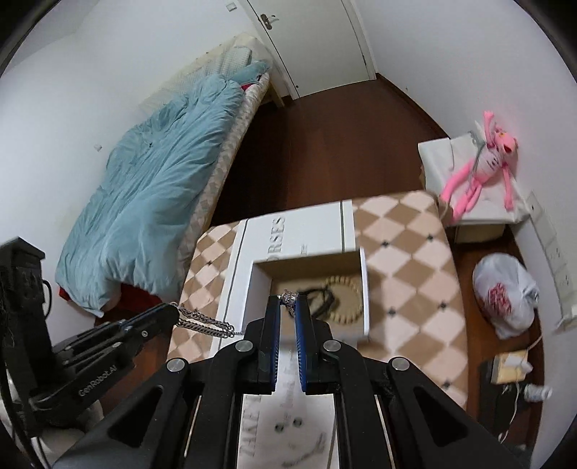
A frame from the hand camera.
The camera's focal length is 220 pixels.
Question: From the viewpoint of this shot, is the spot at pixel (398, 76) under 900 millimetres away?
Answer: No.

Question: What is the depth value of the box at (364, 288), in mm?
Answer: 263 millimetres from the camera.

